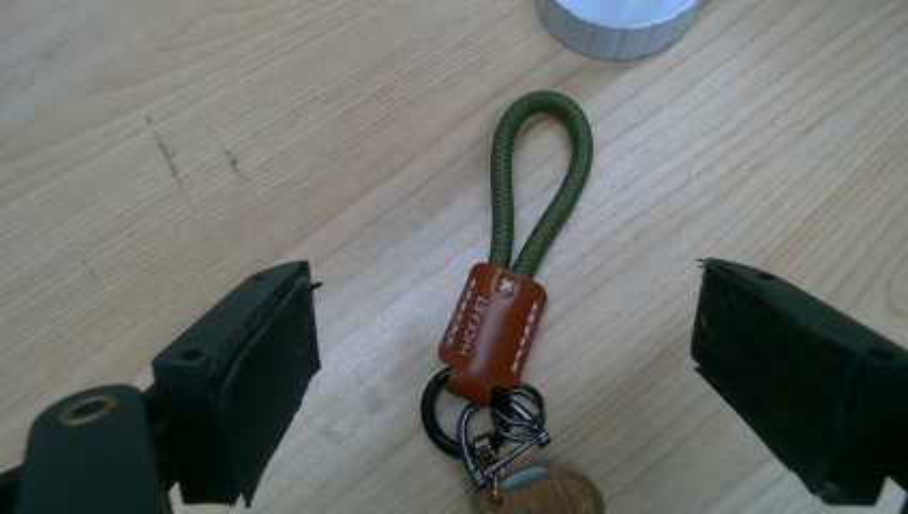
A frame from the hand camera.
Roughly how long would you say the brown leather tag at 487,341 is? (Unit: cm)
3.9
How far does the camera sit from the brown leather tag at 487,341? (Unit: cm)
13.6
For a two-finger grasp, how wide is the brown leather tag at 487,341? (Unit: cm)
2.3
